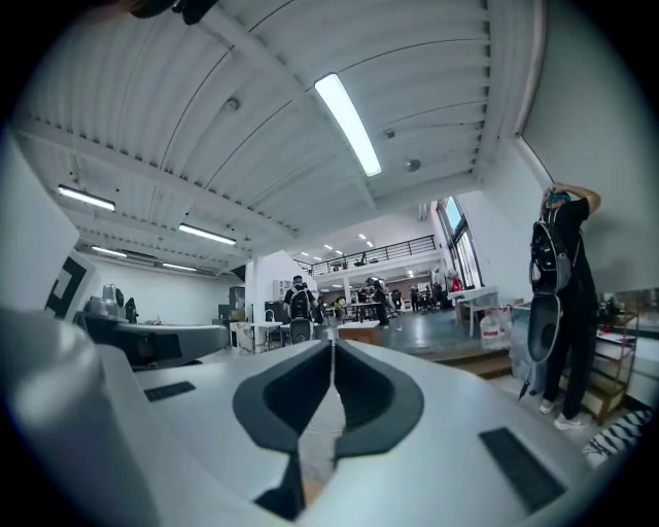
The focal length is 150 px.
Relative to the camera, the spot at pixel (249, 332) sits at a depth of 3431 mm.
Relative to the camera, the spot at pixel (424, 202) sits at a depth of 2278 mm.
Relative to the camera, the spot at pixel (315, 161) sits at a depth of 1681 mm.
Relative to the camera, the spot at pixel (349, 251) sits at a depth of 5746 mm.
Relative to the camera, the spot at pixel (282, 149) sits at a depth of 1452 mm.
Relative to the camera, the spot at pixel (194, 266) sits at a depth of 4007 mm.
